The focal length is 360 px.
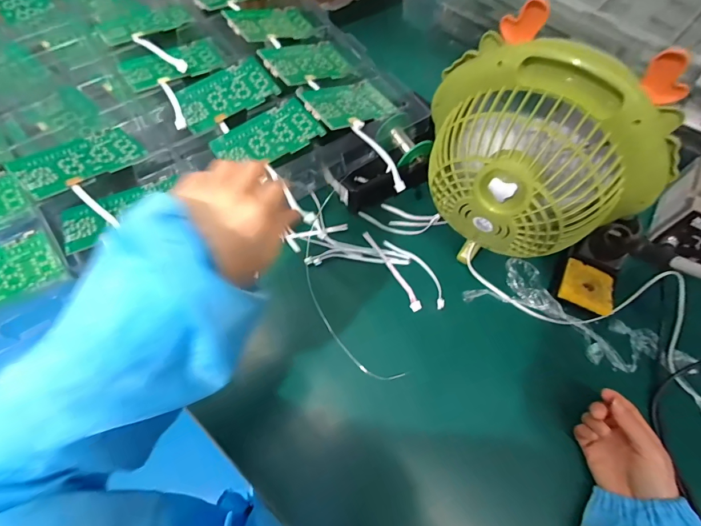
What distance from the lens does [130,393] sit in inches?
9.40

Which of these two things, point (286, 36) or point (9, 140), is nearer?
point (9, 140)

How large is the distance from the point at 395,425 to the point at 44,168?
1.664 ft

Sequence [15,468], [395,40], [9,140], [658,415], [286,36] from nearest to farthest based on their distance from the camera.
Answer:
1. [15,468]
2. [658,415]
3. [9,140]
4. [286,36]
5. [395,40]

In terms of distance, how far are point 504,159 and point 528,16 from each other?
0.119 m

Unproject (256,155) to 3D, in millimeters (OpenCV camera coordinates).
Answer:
(-119, -135, 467)

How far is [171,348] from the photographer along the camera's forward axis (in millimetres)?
243

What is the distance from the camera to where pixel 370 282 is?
496 mm

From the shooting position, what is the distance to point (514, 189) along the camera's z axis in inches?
14.01

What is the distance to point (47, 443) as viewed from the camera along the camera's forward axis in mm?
210

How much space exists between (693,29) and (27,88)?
0.998 meters

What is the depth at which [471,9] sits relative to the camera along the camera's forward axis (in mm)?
709

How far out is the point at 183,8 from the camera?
1.980 ft

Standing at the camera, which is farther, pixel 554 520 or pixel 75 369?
pixel 554 520

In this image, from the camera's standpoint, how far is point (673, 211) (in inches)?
19.85

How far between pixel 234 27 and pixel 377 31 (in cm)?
41.6

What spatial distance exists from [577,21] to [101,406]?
0.790 m

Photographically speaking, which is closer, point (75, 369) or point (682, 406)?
point (75, 369)

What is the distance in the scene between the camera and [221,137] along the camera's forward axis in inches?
19.24

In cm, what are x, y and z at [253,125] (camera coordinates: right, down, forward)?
(-12.9, -18.1, 49.1)

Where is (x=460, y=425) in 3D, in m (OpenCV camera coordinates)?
(0.136, 0.201, 0.437)

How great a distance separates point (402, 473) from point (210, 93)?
548 millimetres

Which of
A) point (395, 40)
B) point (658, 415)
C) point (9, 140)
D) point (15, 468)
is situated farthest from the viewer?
point (395, 40)
